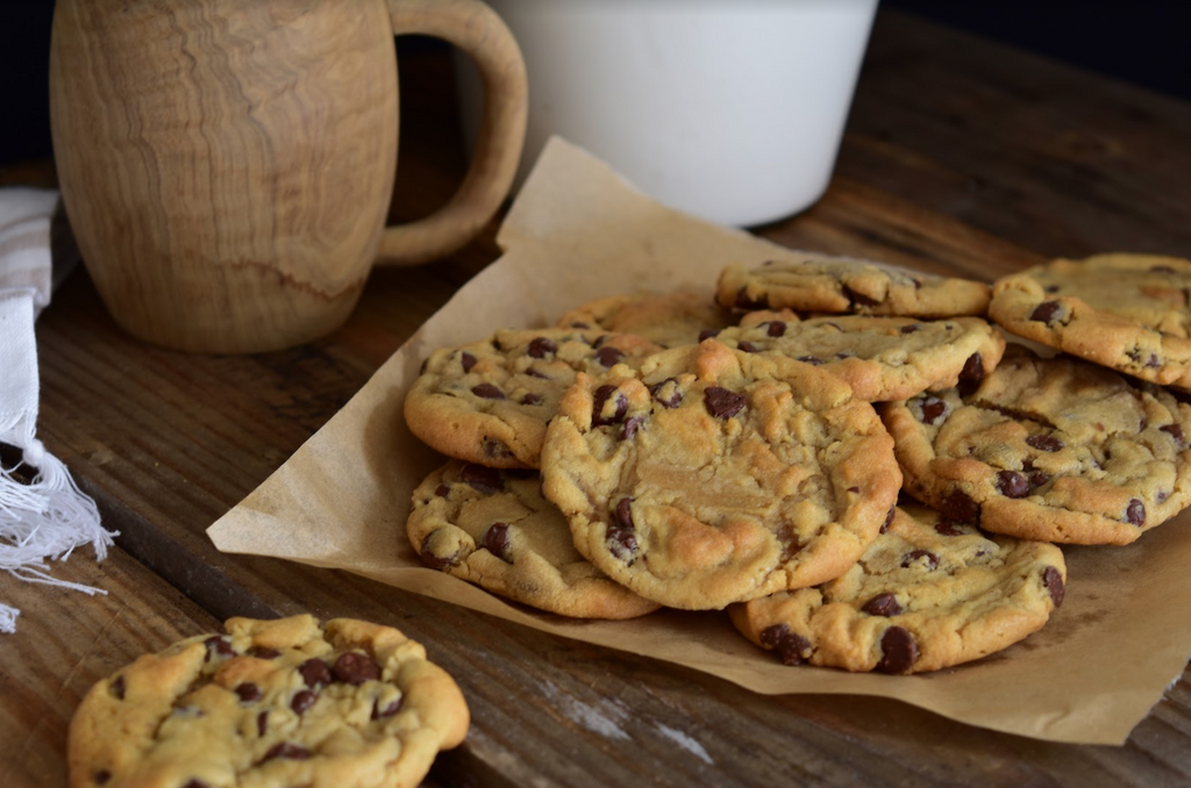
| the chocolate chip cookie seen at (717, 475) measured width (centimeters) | 8 |
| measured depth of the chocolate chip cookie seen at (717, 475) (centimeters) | 45 |
